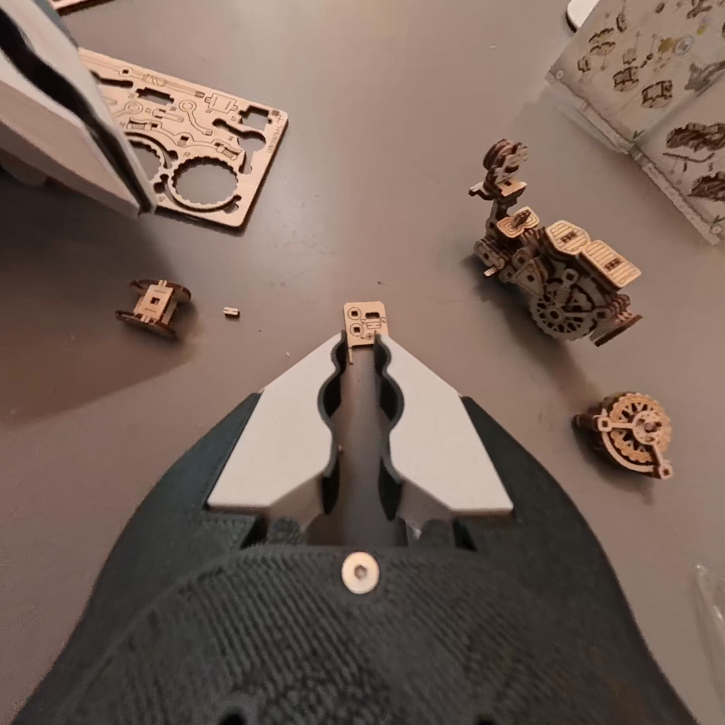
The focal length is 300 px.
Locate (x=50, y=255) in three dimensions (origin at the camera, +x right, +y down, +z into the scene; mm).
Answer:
(-152, -52, 148)

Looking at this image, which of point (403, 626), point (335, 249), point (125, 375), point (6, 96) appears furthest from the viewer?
point (335, 249)

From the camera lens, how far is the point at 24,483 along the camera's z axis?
12.2cm

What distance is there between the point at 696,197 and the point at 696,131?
4.0 cm

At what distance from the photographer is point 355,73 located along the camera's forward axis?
211 mm

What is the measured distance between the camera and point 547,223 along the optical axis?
0.651 ft

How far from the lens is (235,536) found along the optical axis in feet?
0.191

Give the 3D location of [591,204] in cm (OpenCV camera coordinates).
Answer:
(15.7, -10.8, 20.8)

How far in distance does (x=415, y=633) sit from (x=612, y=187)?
291mm

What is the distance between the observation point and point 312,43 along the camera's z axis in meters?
0.213

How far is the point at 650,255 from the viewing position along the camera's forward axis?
0.203 meters

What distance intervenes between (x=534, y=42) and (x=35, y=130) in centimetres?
34.5

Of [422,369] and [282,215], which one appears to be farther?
[282,215]

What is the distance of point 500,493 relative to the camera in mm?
66

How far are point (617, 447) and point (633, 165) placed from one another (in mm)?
216

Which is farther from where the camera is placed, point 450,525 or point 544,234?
point 544,234

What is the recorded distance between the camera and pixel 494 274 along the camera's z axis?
0.170 meters
